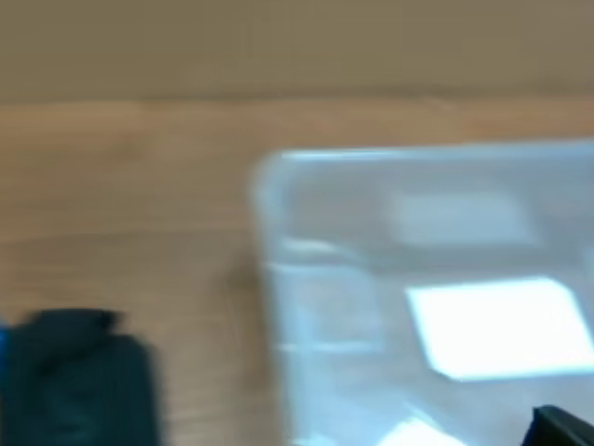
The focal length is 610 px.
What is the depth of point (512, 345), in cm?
47.0
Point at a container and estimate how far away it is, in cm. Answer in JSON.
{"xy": [583, 275], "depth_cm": 50.8}
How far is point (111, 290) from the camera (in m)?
0.496
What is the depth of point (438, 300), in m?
0.492
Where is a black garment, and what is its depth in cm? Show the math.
Pixel: (78, 418)
Edge pixels: (1, 438), (157, 425)
Size in pixels = sqrt((157 - 1)^2 + (438 - 425)^2) = 157 px
Physical size: about 10.0 cm
Depth = focal length * physical size / size in pixels = 610 * 10.0 / 157 = 38.9 cm
